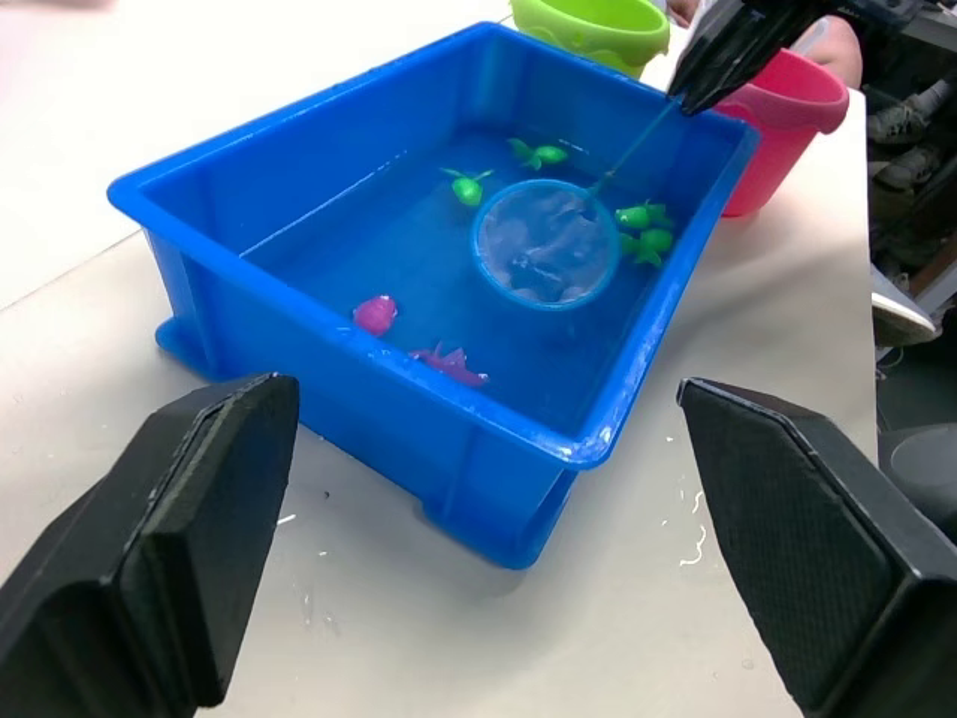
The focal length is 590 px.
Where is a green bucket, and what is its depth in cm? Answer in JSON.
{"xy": [619, 33], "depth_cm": 37.4}
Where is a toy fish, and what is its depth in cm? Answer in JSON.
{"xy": [543, 156], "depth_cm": 39.8}
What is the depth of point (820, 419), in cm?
7.4
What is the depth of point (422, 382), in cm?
17.4
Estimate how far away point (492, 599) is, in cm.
21.7
